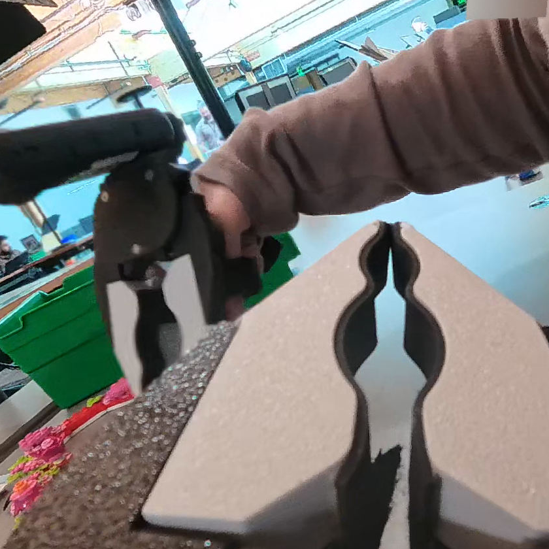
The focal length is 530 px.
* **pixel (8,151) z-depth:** 261 millimetres.
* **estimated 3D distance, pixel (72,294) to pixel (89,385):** 97 millimetres.
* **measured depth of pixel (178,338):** 348 millimetres.
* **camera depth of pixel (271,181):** 358 millimetres.
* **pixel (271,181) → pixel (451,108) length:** 126 millimetres.
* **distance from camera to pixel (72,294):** 552 millimetres.
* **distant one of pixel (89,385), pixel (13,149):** Pixel (89,385).
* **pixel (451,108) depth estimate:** 295 millimetres.
